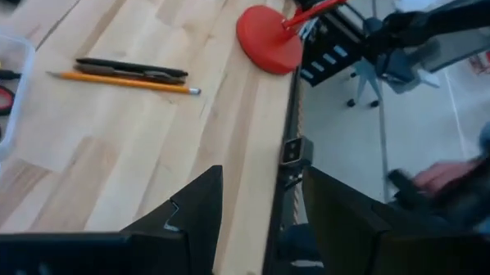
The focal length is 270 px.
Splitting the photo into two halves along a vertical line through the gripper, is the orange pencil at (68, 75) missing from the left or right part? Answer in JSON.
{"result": "right"}
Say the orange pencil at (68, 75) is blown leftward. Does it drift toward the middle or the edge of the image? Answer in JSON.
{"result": "the edge"}
